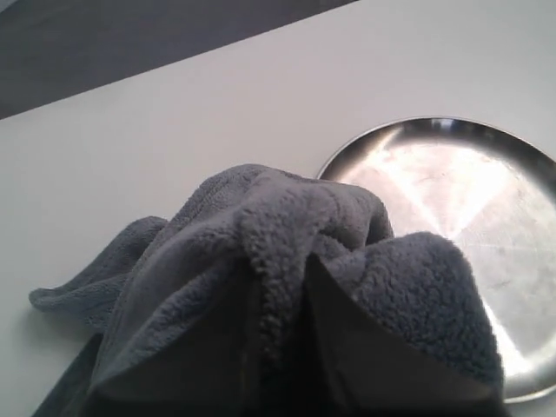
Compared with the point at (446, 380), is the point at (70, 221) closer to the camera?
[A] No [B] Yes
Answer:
A
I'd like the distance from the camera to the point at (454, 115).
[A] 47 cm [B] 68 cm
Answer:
A
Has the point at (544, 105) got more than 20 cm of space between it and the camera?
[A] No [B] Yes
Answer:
B
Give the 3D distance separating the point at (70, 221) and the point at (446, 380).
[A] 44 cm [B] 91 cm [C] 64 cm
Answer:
A
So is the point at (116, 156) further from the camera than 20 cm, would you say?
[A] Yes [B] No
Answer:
A
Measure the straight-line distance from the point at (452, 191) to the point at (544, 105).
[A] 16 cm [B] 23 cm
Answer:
A
